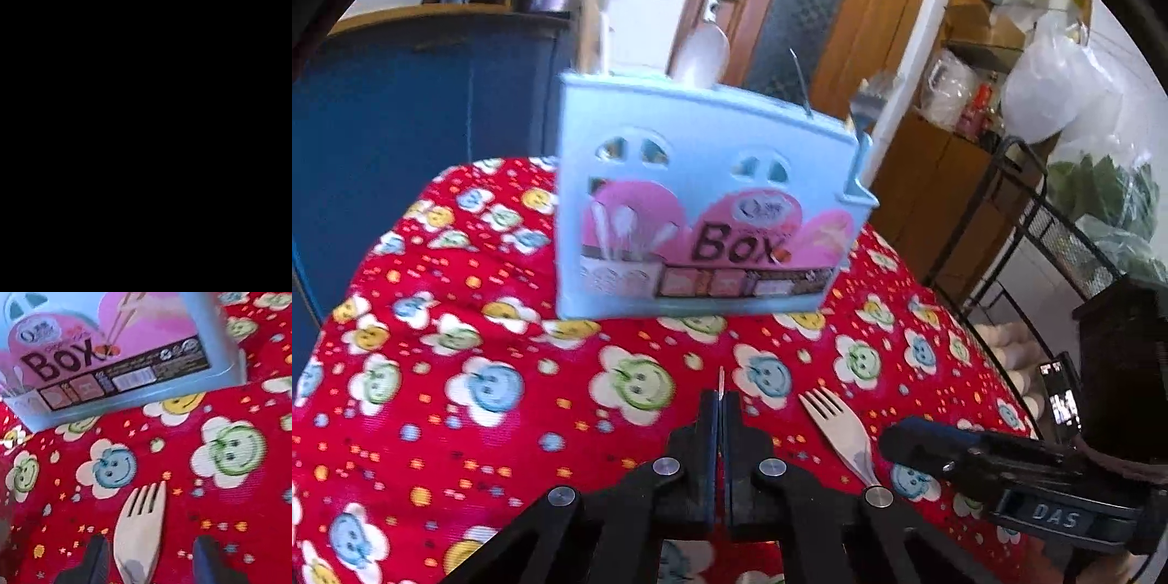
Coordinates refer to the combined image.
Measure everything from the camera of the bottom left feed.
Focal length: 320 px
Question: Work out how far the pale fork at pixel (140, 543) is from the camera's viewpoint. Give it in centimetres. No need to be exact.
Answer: About 14 centimetres

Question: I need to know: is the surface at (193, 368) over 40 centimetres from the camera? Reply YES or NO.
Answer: NO

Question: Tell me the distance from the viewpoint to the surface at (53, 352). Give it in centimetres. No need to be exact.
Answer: About 19 centimetres

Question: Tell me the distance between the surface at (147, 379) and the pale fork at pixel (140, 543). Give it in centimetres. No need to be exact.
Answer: About 10 centimetres

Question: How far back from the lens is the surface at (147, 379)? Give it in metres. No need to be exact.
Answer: About 0.20 metres

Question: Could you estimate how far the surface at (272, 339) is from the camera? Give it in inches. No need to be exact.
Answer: About 9 inches

